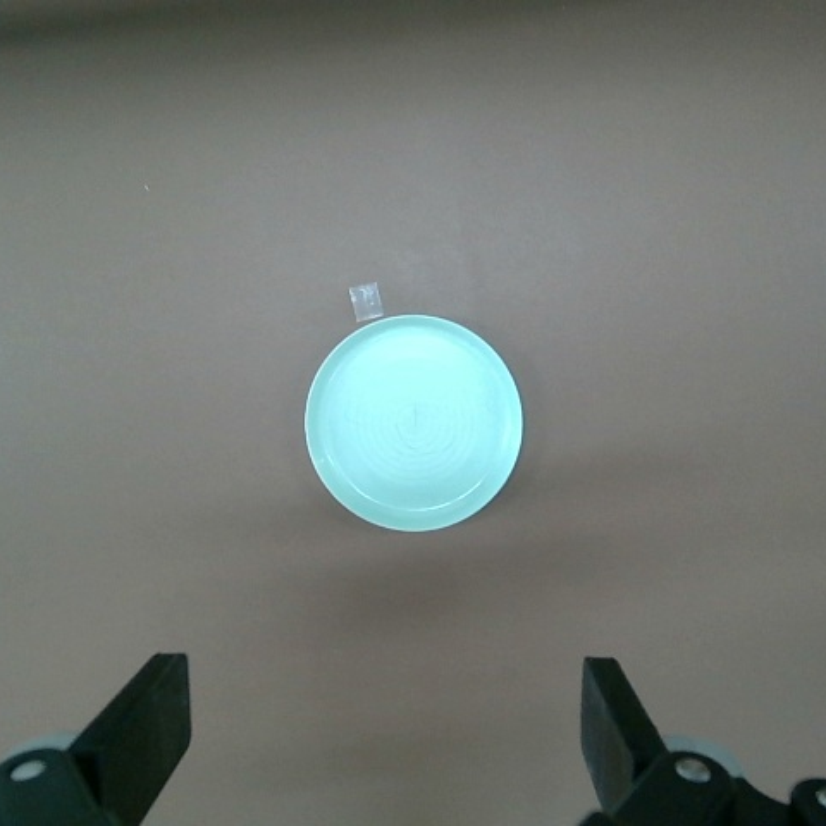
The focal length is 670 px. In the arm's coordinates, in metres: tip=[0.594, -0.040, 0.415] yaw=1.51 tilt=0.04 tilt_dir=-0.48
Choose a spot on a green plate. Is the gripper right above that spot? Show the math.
Green plate: at (415, 425)
Where the gripper would land: (426, 434)
Error right in the image: about -0.009 m
Error up in the image: about 0.007 m
Image right, in the arm's axes = (cos(yaw), sin(yaw)) = (cos(1.51), sin(1.51)) = (0.061, 0.998)
Image up, in the arm's axes = (-sin(yaw), cos(yaw)) = (-0.998, 0.061)
Move = error right * image right + error up * image up = -0.009 * (0.061, 0.998) + 0.007 * (-0.998, 0.061) = (-0.008, -0.009) m
Goal = tip + move = (0.594, -0.040) + (-0.008, -0.009) = (0.586, -0.049) m
Distance to move = sqrt((-0.008)^2 + (-0.009)^2) = 0.012 m
Lined up (within 0.02 m)? 0.012 < 0.02, so yes
